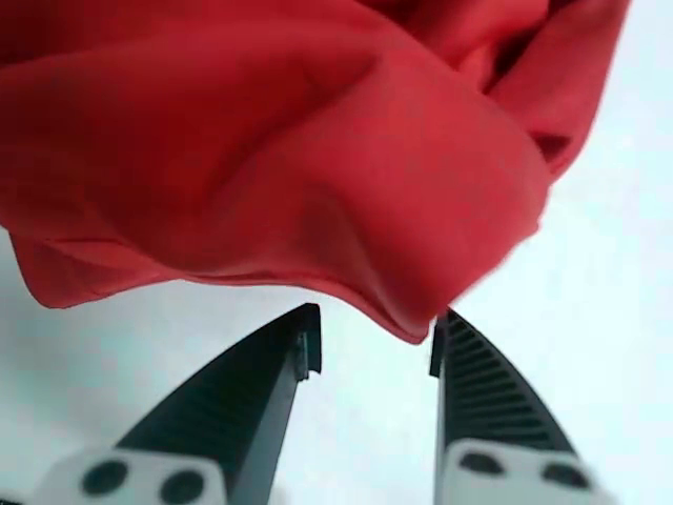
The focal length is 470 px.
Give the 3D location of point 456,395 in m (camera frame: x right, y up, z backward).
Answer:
(0.022, -0.028, -0.095)

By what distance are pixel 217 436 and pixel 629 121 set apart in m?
0.130

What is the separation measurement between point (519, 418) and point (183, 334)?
137 mm

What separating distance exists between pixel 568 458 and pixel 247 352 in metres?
0.069

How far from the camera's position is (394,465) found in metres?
0.227

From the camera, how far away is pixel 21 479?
0.840 ft

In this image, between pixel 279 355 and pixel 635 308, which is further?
pixel 635 308

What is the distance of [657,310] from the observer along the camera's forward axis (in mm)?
167

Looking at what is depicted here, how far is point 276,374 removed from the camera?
0.104m

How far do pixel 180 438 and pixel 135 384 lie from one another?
13.8cm

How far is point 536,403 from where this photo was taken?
0.302 ft

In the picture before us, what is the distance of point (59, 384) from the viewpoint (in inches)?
8.18

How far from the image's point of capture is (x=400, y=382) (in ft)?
0.639

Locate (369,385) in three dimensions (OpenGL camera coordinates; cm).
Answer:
(1.0, -5.5, -19.7)

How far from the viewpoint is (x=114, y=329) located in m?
0.187

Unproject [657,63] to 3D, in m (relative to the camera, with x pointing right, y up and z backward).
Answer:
(0.080, 0.048, -0.121)

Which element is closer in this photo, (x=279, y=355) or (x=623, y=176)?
(x=279, y=355)

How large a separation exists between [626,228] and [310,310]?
0.102 metres

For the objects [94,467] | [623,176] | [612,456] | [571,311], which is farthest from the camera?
[612,456]

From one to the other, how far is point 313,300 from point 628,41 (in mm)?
121

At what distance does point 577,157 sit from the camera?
13.6cm

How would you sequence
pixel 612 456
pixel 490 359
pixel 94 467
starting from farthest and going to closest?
pixel 612 456, pixel 490 359, pixel 94 467
